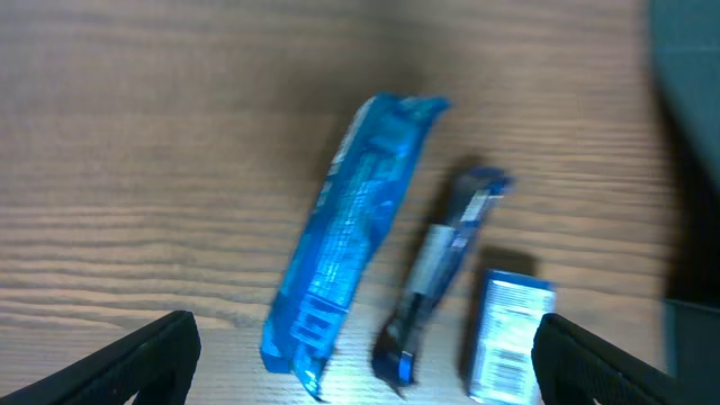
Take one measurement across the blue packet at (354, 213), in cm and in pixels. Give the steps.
Actual size ≈ 17.8 cm
Edges: (284, 373), (406, 97)
Size in pixels = √((406 - 284)² + (373 - 97)²) = 302 px
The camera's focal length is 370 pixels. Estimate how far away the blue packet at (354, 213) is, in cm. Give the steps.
Depth = focal length · actual size / size in pixels = 370 · 17.8 / 302 = 21.8 cm
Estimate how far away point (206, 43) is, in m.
0.253
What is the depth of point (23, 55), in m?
0.254
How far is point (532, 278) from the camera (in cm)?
21.5
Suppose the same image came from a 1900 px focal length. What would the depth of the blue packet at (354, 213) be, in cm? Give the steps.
Depth = focal length · actual size / size in pixels = 1900 · 17.8 / 302 = 112.0 cm
